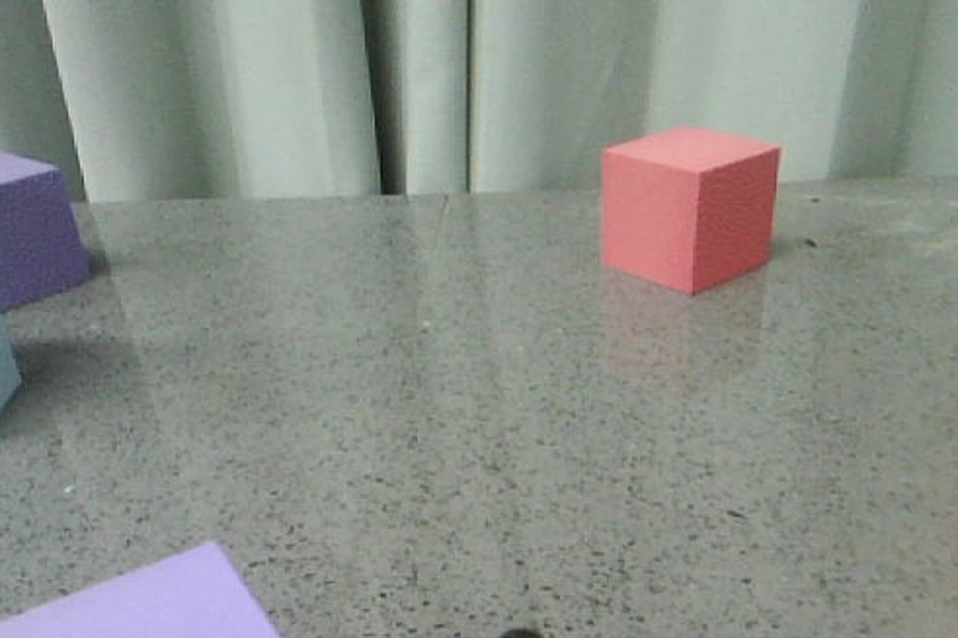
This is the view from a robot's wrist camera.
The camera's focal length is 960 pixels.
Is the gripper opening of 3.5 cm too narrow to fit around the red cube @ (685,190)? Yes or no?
yes

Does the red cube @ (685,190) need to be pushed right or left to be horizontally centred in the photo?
left

